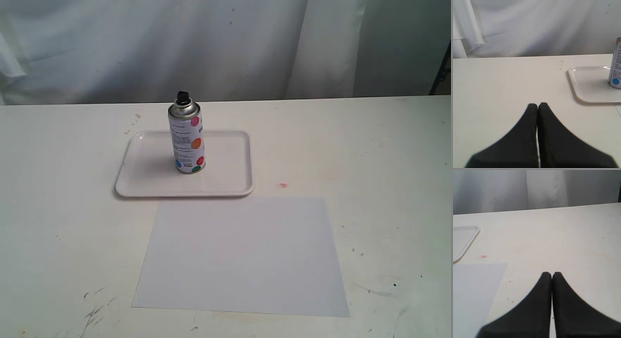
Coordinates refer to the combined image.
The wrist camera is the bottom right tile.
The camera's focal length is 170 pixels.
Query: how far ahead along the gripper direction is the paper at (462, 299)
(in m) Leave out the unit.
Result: 0.177
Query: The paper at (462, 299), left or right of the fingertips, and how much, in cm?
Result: left: 16.6
